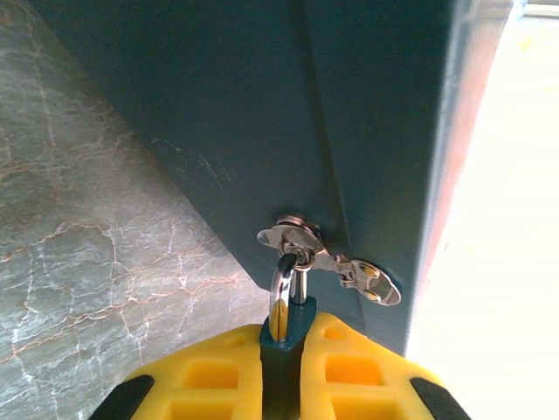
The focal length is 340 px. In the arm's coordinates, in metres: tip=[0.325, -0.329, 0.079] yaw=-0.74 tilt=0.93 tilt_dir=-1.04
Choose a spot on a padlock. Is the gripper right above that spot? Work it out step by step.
Padlock: pixel (281, 337)
Going straight down, the gripper lands at: (140, 239)
Error right in the picture ≈ -0.007 m, after correcting for the viewing angle (in raw pixels, the point is right of the landing spot)
Error up in the picture ≈ 0.018 m, after correcting for the viewing angle (in raw pixels, the point is below the landing spot)
Picture right, in the arm's axes = (cos(yaw), sin(yaw)) = (cos(-0.74), sin(-0.74)) = (0.738, -0.674)
Picture up, in the arm's axes = (-sin(yaw), cos(yaw)) = (0.674, 0.738)
Move = error right × picture right + error up × picture up = -0.007 × (0.738, -0.674) + 0.018 × (0.674, 0.738) = (0.007, 0.018) m
New position = tip + move = (0.325, -0.329) + (0.007, 0.018) = (0.332, -0.311) m
Distance to move = √(0.007² + 0.018²) = 0.019 m
Lined up (within 0.02 m)? 0.019 < 0.02, so yes
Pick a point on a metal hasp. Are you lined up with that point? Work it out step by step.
Metal hasp: pixel (327, 254)
Going straight down, the gripper lands at: (140, 239)
Error right in the picture ≈ 0.010 m
Error up in the picture ≈ 0.029 m, after correcting for the viewing angle (in raw pixels, the point is below the landing spot)
Picture right, in the arm's axes = (cos(yaw), sin(yaw)) = (cos(-0.74), sin(-0.74)) = (0.738, -0.674)
Picture up, in the arm's axes = (-sin(yaw), cos(yaw)) = (0.674, 0.738)
Move = error right × picture right + error up × picture up = 0.010 × (0.738, -0.674) + 0.029 × (0.674, 0.738) = (0.027, 0.015) m
New position = tip + move = (0.325, -0.329) + (0.027, 0.015) = (0.352, -0.314) m
Distance to move = √(0.027² + 0.015²) = 0.031 m
Lined up (within 0.02 m)? 0.031 ≥ 0.02, so no
